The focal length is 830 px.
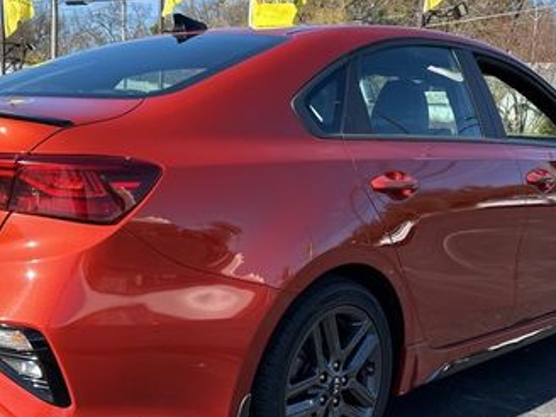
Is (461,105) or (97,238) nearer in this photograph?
(97,238)

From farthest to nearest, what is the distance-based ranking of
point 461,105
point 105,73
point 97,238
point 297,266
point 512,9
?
point 512,9 > point 461,105 > point 105,73 > point 297,266 > point 97,238

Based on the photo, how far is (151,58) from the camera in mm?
3190

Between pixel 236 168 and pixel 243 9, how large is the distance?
5108cm

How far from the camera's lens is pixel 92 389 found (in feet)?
7.21

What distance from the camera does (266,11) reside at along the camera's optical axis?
693 inches

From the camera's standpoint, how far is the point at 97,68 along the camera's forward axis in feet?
10.5

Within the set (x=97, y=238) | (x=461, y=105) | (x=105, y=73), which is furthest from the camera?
(x=461, y=105)

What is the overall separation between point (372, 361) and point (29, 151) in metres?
1.51

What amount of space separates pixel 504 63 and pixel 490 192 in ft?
2.85

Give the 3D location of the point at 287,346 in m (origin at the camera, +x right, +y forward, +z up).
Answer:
(0.03, 2.61, -0.44)

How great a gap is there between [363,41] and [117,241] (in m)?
1.48

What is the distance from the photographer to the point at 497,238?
3.58 m

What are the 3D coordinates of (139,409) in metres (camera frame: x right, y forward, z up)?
(-0.39, 2.30, -0.57)

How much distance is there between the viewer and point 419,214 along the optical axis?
3.11m

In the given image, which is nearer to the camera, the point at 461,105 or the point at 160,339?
the point at 160,339

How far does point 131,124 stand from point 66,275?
504 millimetres

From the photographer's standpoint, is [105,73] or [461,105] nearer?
[105,73]

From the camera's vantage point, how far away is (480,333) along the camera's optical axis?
3574 mm

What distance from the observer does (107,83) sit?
292cm

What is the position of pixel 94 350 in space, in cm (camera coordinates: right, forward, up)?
(-49, 217, -38)

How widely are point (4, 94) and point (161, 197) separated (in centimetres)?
104

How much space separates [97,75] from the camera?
3076 mm
